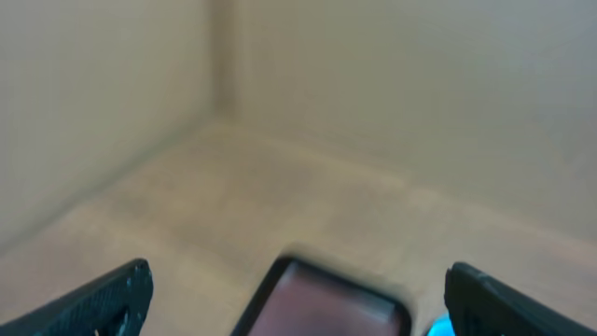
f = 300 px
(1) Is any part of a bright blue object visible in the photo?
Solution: Yes, it is.
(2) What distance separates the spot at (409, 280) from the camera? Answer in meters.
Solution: Approx. 0.448 metres.
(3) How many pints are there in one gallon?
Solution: There are eight pints in one gallon.
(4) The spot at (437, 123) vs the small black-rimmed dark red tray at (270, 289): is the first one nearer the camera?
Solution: No.
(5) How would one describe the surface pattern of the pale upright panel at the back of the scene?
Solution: Plain, with no distinct pattern
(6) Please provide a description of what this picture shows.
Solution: The picture shows a blurry view of a tan surface bordered by pale upright panels, with a dark-rimmed reddish-brown object and part of a bright blue object at the bottom, and dark gripper tips in the lower corners.
